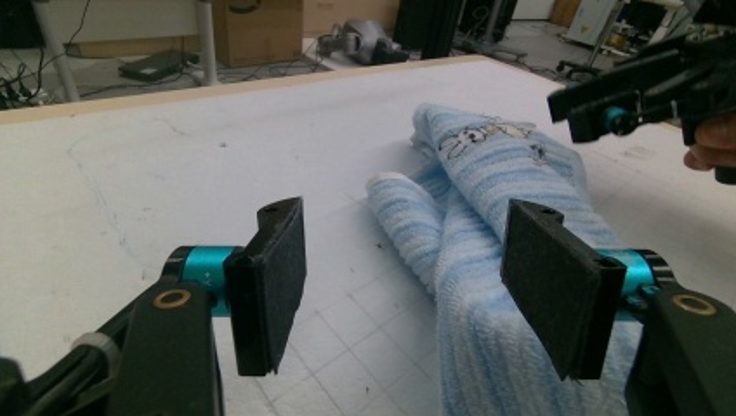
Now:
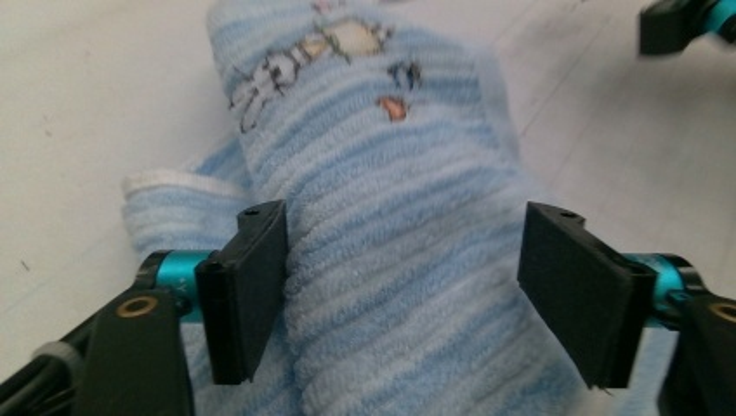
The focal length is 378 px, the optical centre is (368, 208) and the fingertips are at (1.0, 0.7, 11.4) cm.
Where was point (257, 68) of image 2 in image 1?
[460, 133]
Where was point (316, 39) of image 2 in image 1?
[492, 127]
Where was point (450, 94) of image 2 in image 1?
[557, 168]
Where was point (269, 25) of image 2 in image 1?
[465, 118]
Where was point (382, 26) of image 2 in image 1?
[524, 129]
